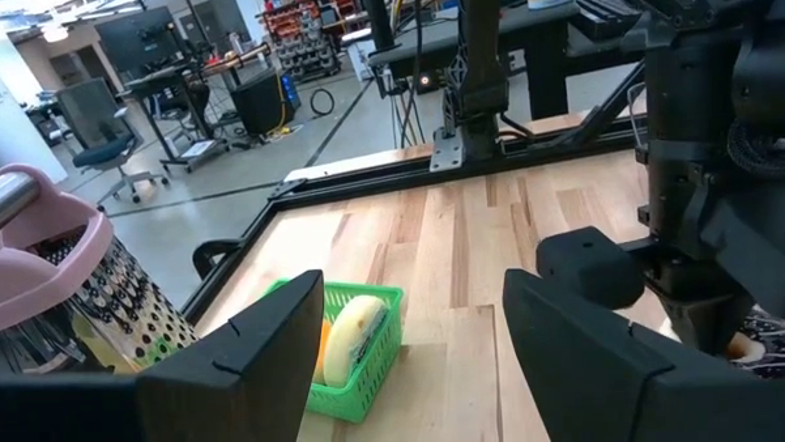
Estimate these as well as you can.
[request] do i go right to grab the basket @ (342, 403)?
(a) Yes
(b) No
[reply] b
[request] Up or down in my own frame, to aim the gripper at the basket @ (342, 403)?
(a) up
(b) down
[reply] b
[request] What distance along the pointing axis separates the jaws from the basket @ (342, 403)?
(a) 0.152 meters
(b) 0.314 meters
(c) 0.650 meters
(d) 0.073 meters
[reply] a
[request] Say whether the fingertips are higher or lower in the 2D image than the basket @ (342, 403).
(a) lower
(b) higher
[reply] b
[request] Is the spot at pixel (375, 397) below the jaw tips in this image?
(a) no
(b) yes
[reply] b
